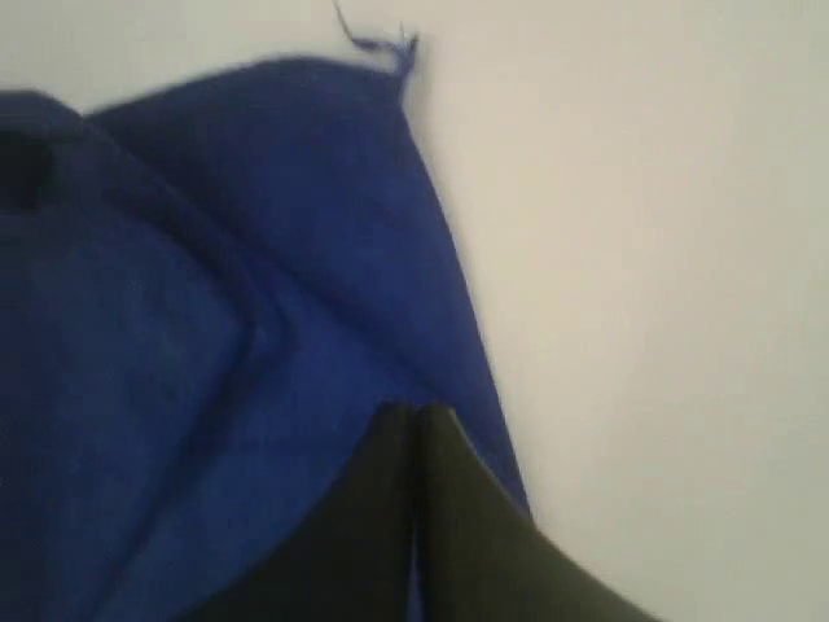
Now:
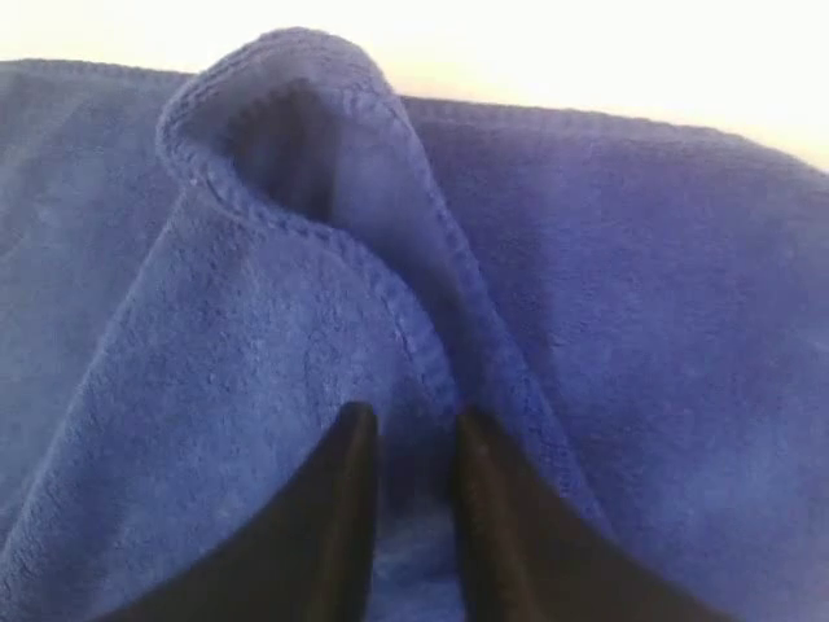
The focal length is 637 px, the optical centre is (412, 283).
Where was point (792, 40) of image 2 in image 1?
[593, 61]
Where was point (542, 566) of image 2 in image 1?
on the gripper
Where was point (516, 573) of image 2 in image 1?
on the gripper
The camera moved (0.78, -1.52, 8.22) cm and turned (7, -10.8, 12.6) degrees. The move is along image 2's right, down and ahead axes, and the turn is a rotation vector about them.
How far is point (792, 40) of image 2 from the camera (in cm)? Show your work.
In image 1: (593, 61)
Lens distortion: small
With the camera's turn undone = (593, 61) rotated by (-7, 10.8, -12.6) degrees = (673, 85)
Shift in x = 673 − 792 = -119 px
Pixels from centre = 673 − 412 = 261 px
Depth = (focal length × move right − pixels from centre × move ahead) / shift = (637 × 0.78 − 261 × 8.22) / (-119) = (496.86 − 2145.42) / (-119) = -1648.56 / (-119) = 13.9 cm
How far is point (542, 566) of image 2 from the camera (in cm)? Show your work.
In image 1: it moves with the camera, so can't triangulate
Estimated depth ≈ 6.8 cm
